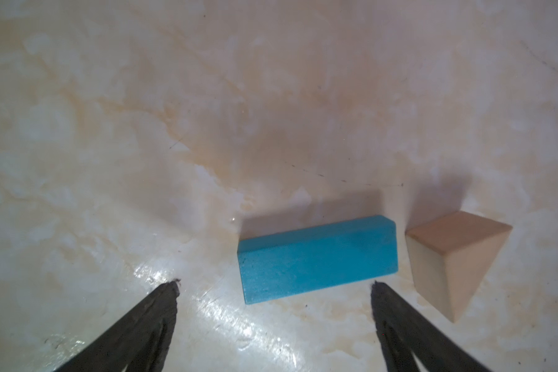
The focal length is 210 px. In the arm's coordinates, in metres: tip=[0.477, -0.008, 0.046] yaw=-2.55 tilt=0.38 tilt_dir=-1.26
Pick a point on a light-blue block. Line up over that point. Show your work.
Light-blue block: pixel (291, 262)
Spot straight below the gripper: (266, 274)
Offset right in the image ~ 0.014 m
Offset up in the image ~ 0.006 m
Image right, in the arm's axes = (cos(yaw), sin(yaw)) = (cos(-2.55), sin(-2.55)) = (-0.830, -0.558)
Image up, in the arm's axes = (-sin(yaw), cos(yaw)) = (0.558, -0.830)
Move = offset right * image right + offset up * image up = 0.014 * (-0.830, -0.558) + 0.006 * (0.558, -0.830) = (-0.008, -0.013) m
Goal = tip + move = (0.477, -0.008) + (-0.008, -0.013) = (0.469, -0.021) m
Distance to move = sqrt((-0.008)**2 + (-0.013)**2) = 0.015 m
Lined up before the move (within 0.02 m)? 0.015 < 0.02, so yes
